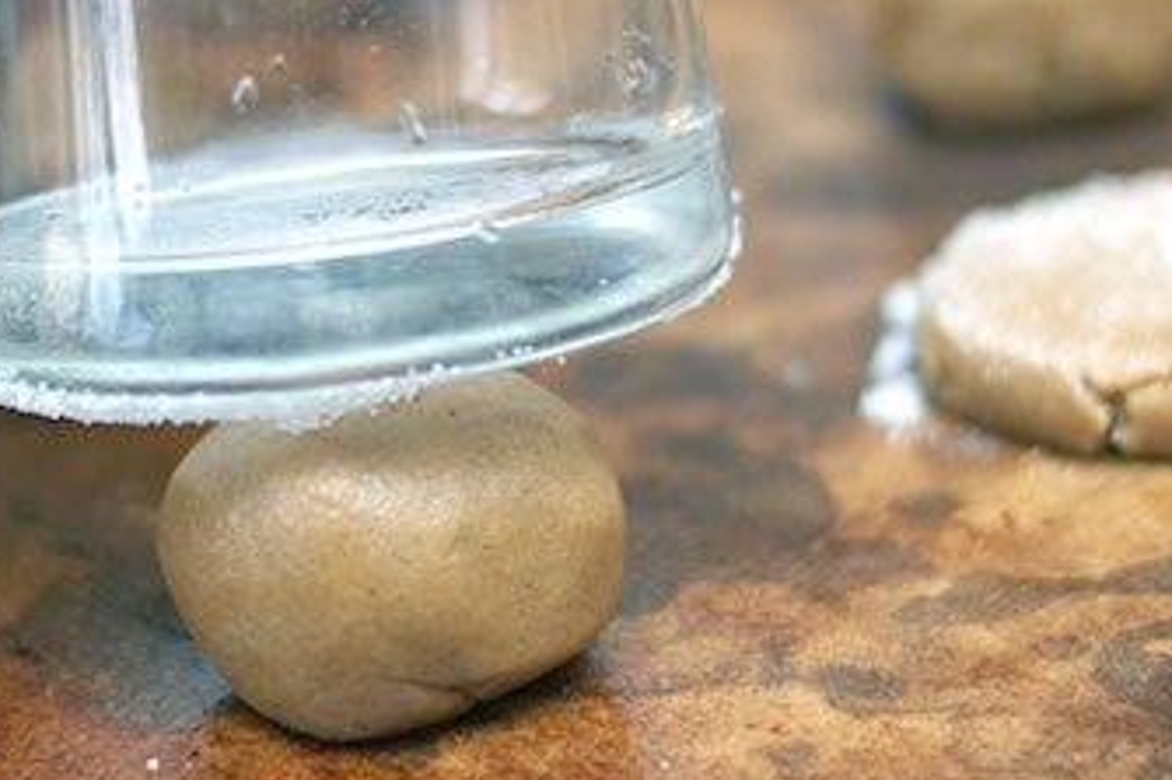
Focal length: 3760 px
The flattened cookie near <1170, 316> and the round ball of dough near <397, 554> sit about 9.0 cm from each other.
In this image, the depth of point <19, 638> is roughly 33.2 cm.
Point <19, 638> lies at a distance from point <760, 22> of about 16.9 cm.
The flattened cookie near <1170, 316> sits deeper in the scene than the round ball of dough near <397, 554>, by 5.0 cm.
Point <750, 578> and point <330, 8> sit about 6.5 cm from each other.
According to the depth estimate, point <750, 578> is 33.1 cm from the camera.
